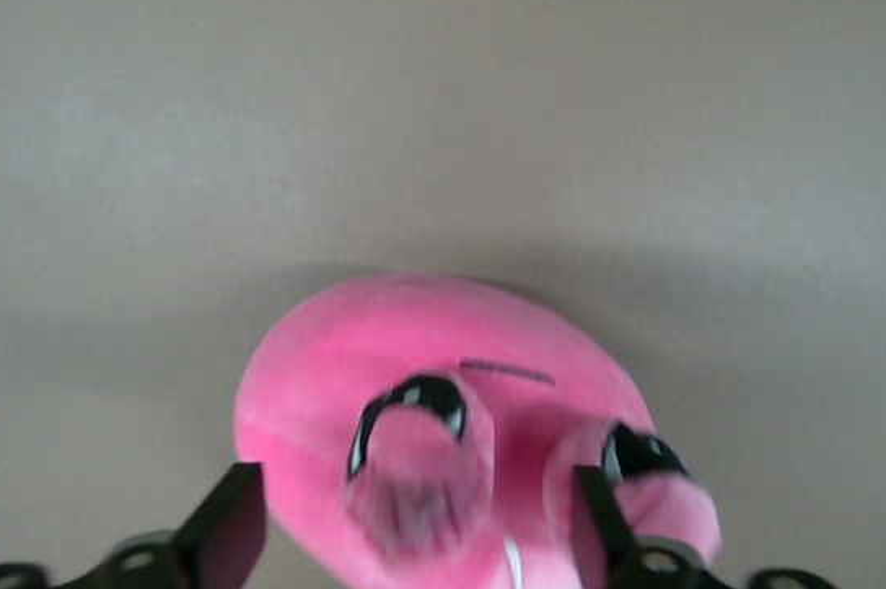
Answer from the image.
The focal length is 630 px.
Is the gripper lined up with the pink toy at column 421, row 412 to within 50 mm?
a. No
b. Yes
b
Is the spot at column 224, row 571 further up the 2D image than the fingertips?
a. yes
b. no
b
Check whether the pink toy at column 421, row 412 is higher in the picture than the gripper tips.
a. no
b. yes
b
